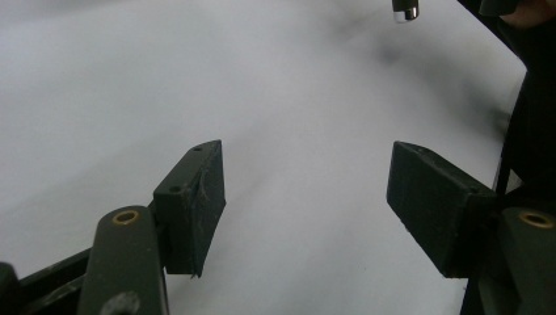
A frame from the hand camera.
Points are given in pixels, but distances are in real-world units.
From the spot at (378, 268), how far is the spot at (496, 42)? I get 41.9cm.
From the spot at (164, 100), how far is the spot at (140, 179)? I get 5.0cm.
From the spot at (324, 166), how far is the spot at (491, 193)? I get 12.2cm.
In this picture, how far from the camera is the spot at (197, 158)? Maybe 9.0cm.
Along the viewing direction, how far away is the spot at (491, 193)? Somewhere near 7.1cm.
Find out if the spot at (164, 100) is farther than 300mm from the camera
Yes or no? no
